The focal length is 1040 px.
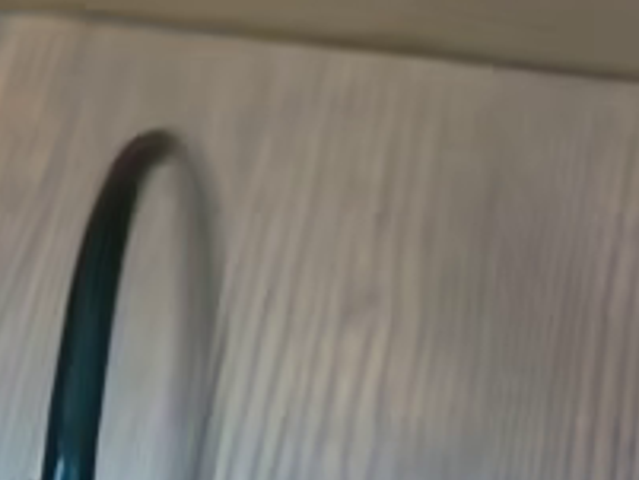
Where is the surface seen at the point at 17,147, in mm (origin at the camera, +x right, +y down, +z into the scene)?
(-148, -45, 490)

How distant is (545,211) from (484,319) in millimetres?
54

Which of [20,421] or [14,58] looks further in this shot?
[14,58]

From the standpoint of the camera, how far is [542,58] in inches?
18.57

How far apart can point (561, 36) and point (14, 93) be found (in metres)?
0.25

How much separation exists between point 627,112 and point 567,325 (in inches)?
3.84

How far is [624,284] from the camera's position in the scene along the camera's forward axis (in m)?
0.47

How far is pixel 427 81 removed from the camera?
491 mm

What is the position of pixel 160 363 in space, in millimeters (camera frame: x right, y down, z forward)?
(-72, 56, 463)

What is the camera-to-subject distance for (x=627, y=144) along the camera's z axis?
1.575ft

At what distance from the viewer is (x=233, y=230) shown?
47.7cm

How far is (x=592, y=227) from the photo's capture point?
47.2 centimetres

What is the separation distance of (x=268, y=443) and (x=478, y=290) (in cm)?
11.0

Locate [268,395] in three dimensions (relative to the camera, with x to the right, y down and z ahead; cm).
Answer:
(-2.4, 6.7, 45.9)

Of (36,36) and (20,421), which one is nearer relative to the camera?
(20,421)

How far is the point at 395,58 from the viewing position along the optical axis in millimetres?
493

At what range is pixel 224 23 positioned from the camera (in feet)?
1.59

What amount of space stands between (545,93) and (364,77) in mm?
78

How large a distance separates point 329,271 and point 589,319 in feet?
0.35

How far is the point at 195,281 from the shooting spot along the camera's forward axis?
471mm

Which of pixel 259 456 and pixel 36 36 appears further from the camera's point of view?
pixel 36 36
